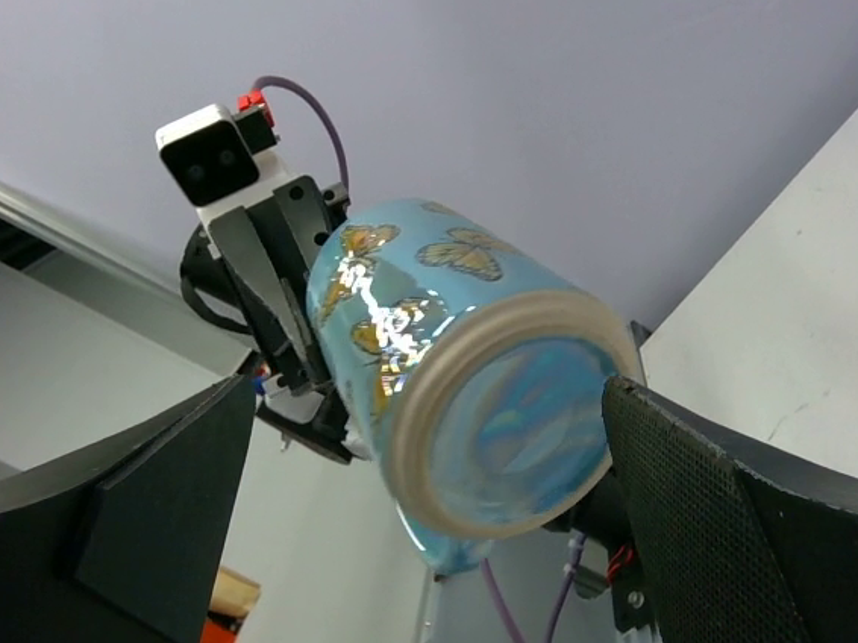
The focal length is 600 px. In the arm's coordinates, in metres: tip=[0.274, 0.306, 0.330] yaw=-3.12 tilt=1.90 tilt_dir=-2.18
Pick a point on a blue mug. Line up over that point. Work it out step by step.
Blue mug: pixel (470, 358)
Where the gripper would land: (432, 376)
Offset right in the image ≈ 0.008 m
Offset up in the image ≈ 0.004 m
Image right, in the arm's axes = (cos(yaw), sin(yaw)) = (cos(-3.12), sin(-3.12)) = (-1.000, -0.022)
Image up, in the arm's axes = (-sin(yaw), cos(yaw)) = (0.022, -1.000)
Move = offset right * image right + offset up * image up = 0.008 * (-1.000, -0.022) + 0.004 * (0.022, -1.000) = (-0.008, -0.004) m
Target = tip + move = (0.274, 0.306) + (-0.008, -0.004) = (0.266, 0.302) m
Distance to move = sqrt((-0.008)^2 + (-0.004)^2) = 0.009 m
Already lined up (within 0.02 m)? 0.009 < 0.02, so yes
